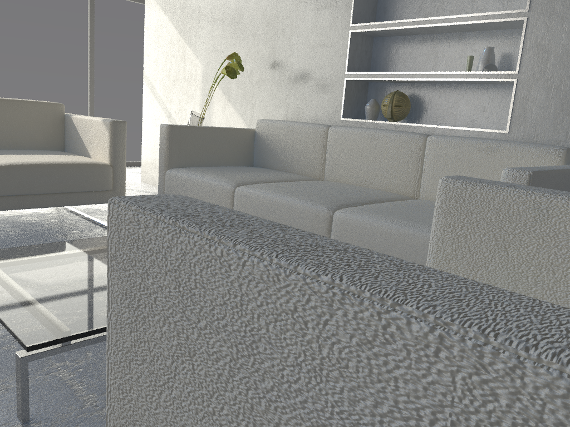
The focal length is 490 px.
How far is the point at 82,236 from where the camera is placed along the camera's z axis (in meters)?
2.52

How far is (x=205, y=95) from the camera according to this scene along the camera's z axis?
12.0ft

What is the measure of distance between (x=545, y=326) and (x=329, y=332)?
0.11 m

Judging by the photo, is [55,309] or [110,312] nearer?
[110,312]

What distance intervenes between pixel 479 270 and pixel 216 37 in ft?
10.0

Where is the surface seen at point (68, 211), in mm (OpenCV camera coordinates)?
(-1335, -12, 3046)

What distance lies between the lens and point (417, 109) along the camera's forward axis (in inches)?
106

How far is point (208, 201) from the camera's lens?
7.63 ft

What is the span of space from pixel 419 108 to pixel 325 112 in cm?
53

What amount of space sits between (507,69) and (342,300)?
2412 millimetres

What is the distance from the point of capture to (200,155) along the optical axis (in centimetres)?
272

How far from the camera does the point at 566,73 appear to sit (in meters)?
1.98

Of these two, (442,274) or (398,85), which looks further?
(398,85)

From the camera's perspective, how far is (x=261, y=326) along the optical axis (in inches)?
13.2

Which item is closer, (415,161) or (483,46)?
(415,161)

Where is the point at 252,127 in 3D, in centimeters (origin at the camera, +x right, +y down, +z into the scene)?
(-22, -58, 332)

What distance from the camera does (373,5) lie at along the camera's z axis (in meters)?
2.78

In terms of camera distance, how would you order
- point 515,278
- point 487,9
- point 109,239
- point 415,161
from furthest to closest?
point 487,9 > point 415,161 > point 515,278 > point 109,239

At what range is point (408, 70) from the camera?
2708 mm

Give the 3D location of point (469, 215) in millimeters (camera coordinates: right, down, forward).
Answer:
(339, 4, 907)

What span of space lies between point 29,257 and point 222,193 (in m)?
0.91

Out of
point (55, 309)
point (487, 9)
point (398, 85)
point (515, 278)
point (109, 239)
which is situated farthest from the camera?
point (398, 85)

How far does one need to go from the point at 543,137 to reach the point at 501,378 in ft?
6.95
